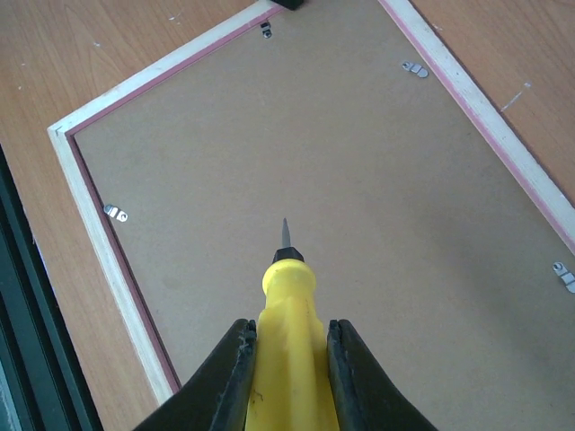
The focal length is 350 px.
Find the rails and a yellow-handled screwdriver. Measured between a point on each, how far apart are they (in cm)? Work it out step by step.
Rails: pixel (115, 213), depth ≈ 31.3 cm
Yellow-handled screwdriver: pixel (286, 287), depth ≈ 11.5 cm
Difference in the image plane ≈ 15.5 cm
Depth difference = 31.3 - 11.5 = 19.8 cm
Distance = √(difference in the image plane² + depth difference²) = √(15.5² + 19.8²) = 25.1 cm
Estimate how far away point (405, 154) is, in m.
0.285
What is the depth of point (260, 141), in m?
0.306
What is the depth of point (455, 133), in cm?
28.3
